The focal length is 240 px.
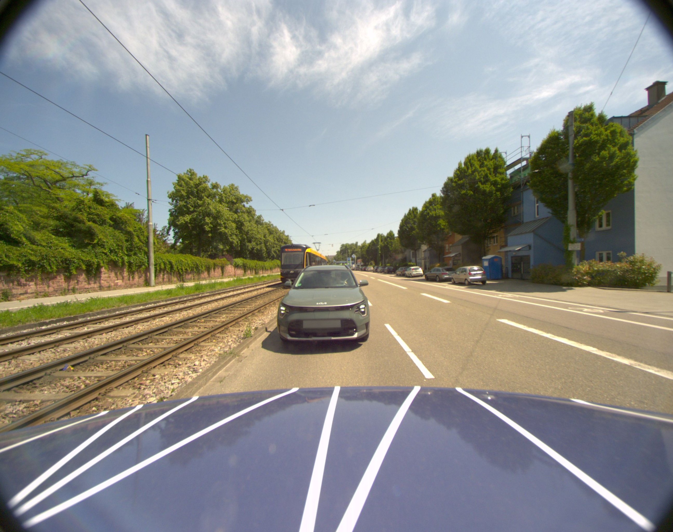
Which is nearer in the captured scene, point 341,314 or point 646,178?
point 341,314

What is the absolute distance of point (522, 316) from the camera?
24.0ft

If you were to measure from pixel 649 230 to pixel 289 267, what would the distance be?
76.6 feet

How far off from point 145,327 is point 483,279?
20.4 meters

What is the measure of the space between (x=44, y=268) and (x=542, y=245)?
3148 centimetres

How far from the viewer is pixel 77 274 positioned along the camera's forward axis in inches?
517

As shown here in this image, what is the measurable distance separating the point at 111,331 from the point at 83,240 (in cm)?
1116

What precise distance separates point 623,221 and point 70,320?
27812mm

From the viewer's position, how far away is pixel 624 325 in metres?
6.34

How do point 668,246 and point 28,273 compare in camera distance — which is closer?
point 28,273

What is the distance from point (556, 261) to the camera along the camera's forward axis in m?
18.7

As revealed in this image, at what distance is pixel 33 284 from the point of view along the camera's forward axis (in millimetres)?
11303

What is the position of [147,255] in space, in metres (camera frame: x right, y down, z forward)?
(-14.82, -1.00, 18.43)

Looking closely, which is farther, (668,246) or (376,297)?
(668,246)

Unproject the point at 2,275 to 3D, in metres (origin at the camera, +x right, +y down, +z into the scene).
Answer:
(-14.53, 0.30, 10.24)

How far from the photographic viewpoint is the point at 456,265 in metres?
28.5

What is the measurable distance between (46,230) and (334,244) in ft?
118

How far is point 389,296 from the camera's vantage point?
1222 cm

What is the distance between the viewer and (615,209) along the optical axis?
602 inches

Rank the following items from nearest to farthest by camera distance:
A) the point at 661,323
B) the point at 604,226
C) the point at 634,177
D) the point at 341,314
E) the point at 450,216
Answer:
1. the point at 341,314
2. the point at 661,323
3. the point at 634,177
4. the point at 604,226
5. the point at 450,216

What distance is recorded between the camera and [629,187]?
1299cm

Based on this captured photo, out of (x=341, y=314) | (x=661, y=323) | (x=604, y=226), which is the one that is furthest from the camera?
(x=604, y=226)

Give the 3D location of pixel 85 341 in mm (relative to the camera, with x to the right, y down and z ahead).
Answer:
(-6098, 1759, 5719)
